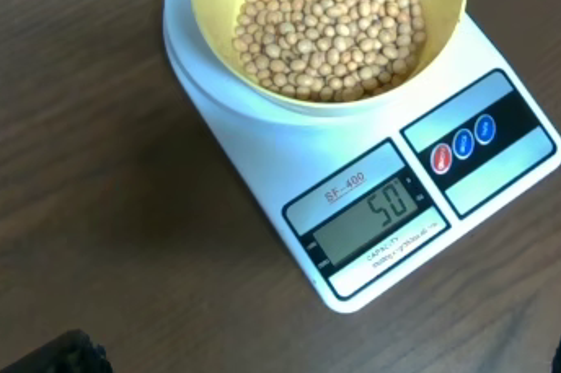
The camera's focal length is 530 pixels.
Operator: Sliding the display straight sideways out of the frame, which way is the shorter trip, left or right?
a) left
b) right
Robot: b)
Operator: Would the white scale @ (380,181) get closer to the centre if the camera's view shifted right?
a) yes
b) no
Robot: a)
